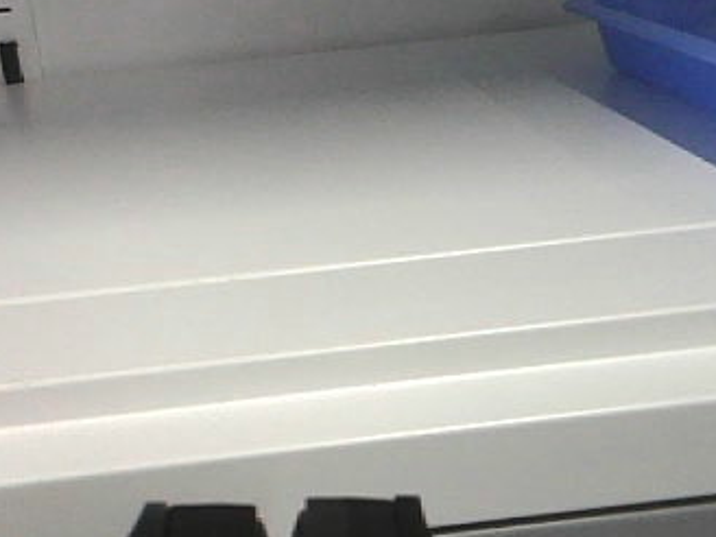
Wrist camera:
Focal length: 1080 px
Camera distance of point (151, 62)?
62.4 centimeters
In terms of distance to the camera, which is greater: point (601, 265) or point (304, 66)?
Point (304, 66)
Depth to point (271, 29), please.
62.9 centimeters
Let me know the depth of point (474, 33).
65.0 centimeters
